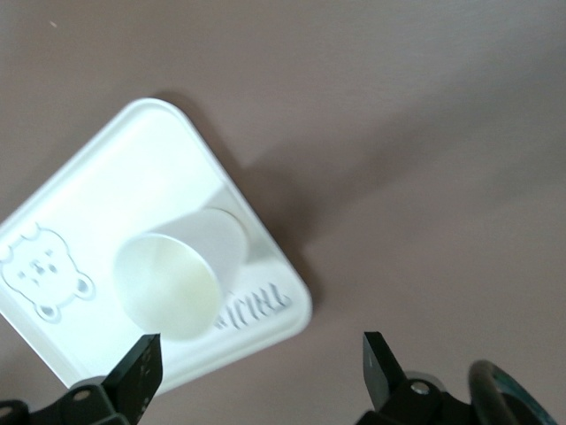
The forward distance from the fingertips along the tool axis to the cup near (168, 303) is 50 mm.
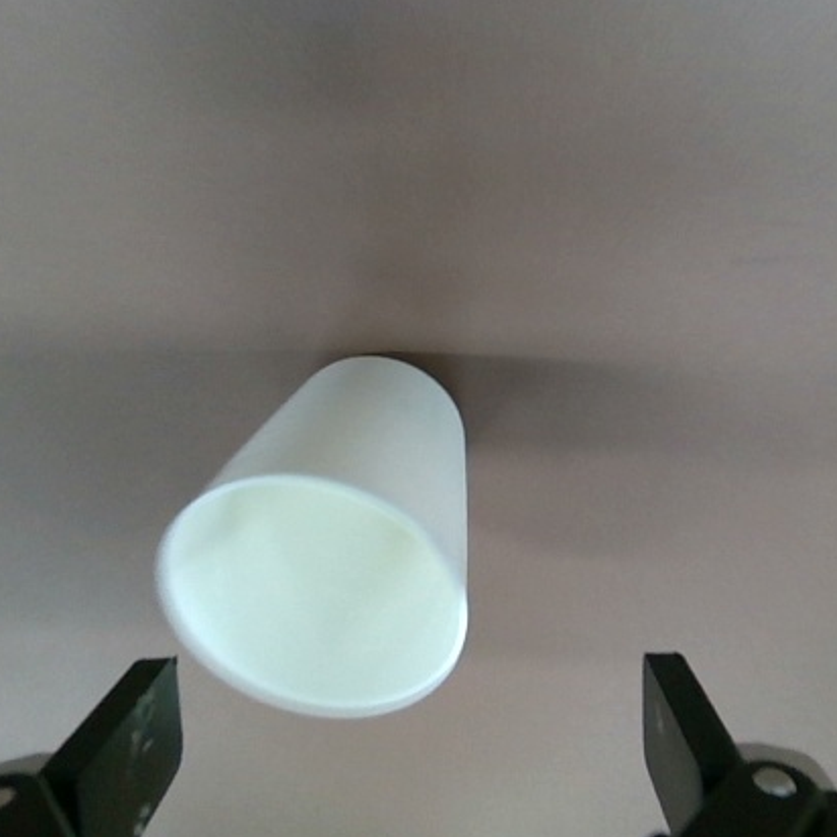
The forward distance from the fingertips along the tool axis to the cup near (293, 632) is 47 mm.
